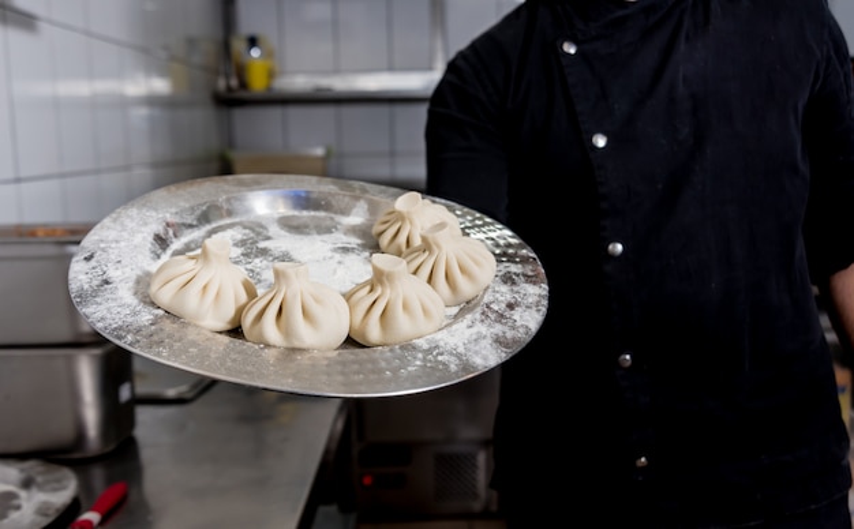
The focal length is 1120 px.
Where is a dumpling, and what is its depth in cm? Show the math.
Location: (296, 312)
Edges: (246, 307), (348, 316)
Size in the image = √((348 − 246)² + (316 − 307)²) = 102 px
True size ≈ 8.1 cm
Distance from the camera = focal length × true size / size in the image = 1120 × 8.1 / 102 = 88.9 cm
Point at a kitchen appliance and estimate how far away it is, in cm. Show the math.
Location: (426, 453)
Edges: (355, 494), (497, 405)
Size in the image = √((497 − 355)² + (494 − 405)²) = 168 px
True size ≈ 33.7 cm
Distance from the camera = focal length × true size / size in the image = 1120 × 33.7 / 168 = 224.7 cm
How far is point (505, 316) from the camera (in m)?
0.878
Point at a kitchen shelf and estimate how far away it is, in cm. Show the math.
Location: (340, 89)
Edges: (214, 97), (438, 78)
Size in the image = √((438 − 214)² + (97 − 78)²) = 225 px
True size ≈ 56.9 cm
Distance from the camera = focal length × true size / size in the image = 1120 × 56.9 / 225 = 283.2 cm
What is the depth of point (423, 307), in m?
0.915
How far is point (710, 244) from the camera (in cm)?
120.5
